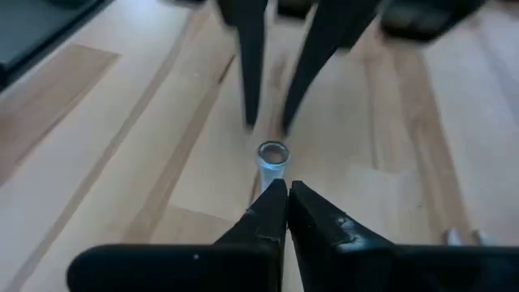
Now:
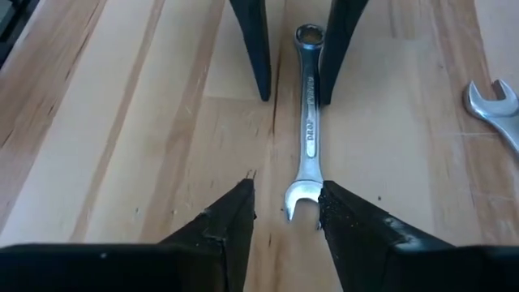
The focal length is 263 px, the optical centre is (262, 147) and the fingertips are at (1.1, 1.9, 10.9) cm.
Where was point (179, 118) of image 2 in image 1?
[136, 223]
